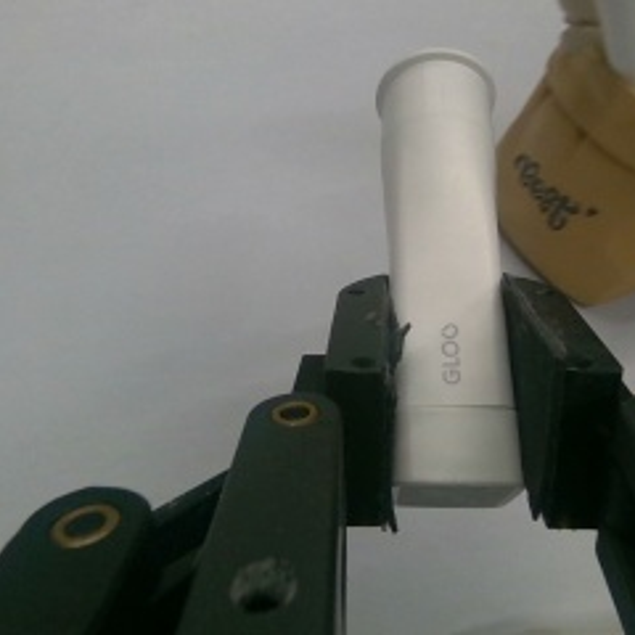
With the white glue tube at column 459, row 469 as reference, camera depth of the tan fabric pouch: farther.
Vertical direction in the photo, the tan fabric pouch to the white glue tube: down.
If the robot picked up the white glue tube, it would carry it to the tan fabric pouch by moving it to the right in the frame.
